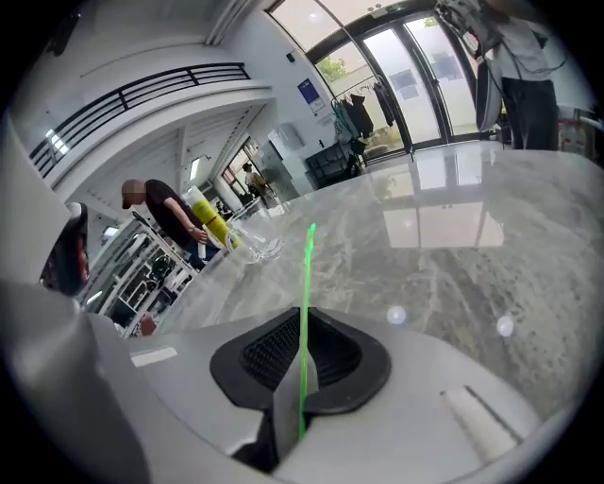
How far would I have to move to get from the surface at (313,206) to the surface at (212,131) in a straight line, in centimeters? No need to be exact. I'd say 400 cm.
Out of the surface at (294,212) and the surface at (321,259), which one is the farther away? Probably the surface at (294,212).
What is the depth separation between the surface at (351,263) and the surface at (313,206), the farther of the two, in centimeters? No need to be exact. I'd say 20 cm.
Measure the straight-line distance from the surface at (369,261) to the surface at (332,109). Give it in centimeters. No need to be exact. Around 311 cm.
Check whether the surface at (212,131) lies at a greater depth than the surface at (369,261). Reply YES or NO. YES
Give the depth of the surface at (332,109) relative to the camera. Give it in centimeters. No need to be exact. 206 cm.
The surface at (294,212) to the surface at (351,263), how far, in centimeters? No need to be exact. They're about 27 cm apart.
